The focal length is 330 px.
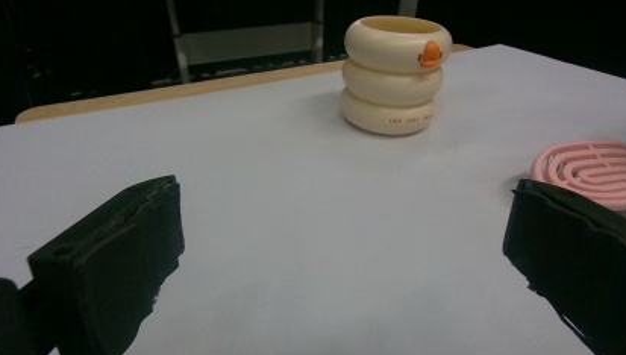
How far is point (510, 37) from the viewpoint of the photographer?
3.642 ft

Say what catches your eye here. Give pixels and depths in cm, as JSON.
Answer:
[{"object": "cup", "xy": [397, 76], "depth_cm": 30.2}, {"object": "brush", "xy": [590, 167], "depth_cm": 24.9}]

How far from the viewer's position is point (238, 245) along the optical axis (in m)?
0.217

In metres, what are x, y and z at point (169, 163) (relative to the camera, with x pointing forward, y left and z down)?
(0.291, 0.128, -0.013)

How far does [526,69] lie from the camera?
1.742ft

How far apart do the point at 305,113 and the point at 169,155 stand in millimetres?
156

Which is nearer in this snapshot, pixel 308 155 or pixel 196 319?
pixel 196 319

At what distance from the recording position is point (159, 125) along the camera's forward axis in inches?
13.67

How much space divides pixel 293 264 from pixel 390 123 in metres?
0.183

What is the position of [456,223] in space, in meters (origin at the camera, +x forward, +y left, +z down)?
(0.239, -0.105, 0.034)

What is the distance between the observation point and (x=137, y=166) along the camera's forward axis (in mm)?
285

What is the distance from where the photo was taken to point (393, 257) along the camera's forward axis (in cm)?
21.2

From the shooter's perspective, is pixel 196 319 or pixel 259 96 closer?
pixel 196 319

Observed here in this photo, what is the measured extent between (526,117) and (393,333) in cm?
33.6

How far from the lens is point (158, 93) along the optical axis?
1.531 ft

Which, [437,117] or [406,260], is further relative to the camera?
[437,117]

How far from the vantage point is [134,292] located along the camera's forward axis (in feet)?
0.222

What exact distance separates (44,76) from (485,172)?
1779 millimetres
